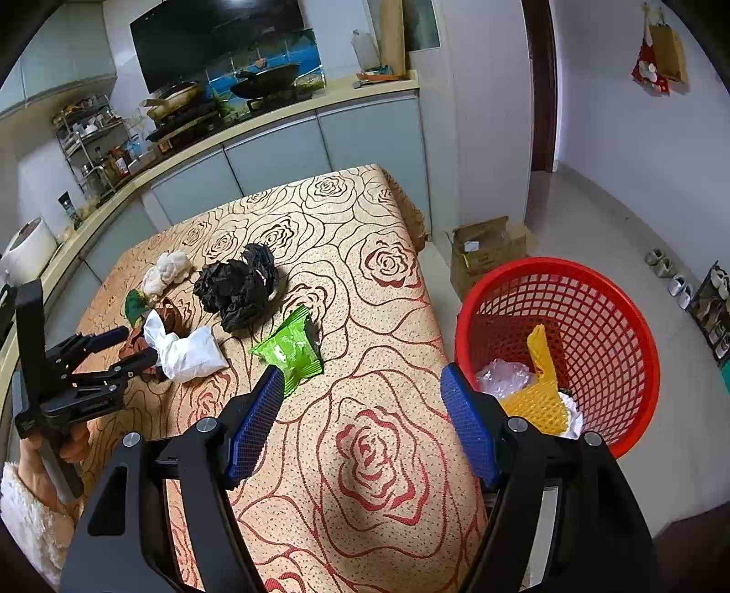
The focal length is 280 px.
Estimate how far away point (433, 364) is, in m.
0.194
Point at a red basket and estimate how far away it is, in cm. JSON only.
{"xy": [599, 336], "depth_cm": 22.9}
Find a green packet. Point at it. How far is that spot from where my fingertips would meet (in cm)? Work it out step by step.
Where the fingertips would meet: at (365, 376), depth ≈ 12.9 cm
Green packet: at (287, 349), depth ≈ 20.0 cm
Ahead = object depth - fingertip depth = 20.0 - 12.9 = 7.1 cm
Right of the fingertips ≈ -5.6 cm
Down from the fingertips ≈ 0.0 cm
Distance = √(ahead² + right² + down²) = √(7.1² + (-5.6)² + 0.0²) = 9.0 cm
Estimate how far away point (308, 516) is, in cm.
13.5
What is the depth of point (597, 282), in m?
0.213
